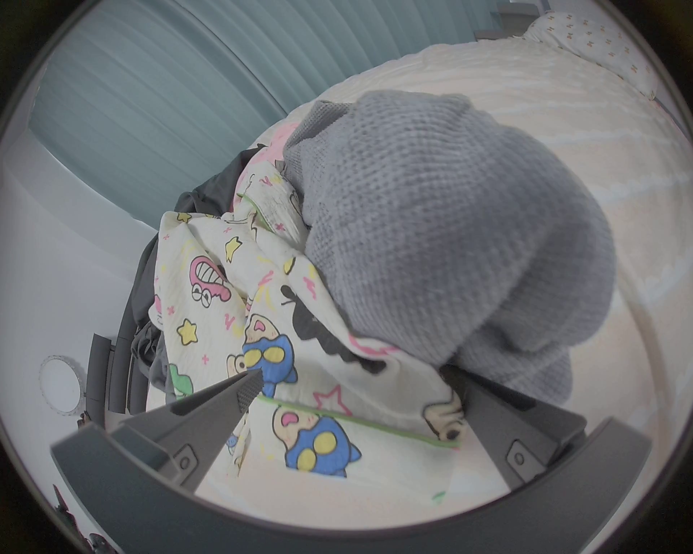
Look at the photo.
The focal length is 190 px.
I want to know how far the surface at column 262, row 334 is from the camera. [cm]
around 11.4 centimetres
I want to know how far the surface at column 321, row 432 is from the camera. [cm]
around 8.9 centimetres
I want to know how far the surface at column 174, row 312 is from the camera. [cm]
around 12.9 centimetres
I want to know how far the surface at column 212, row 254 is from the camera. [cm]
around 14.2 centimetres
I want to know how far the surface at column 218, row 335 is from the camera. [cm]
around 12.5 centimetres
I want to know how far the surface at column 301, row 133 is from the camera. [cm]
around 14.9 centimetres
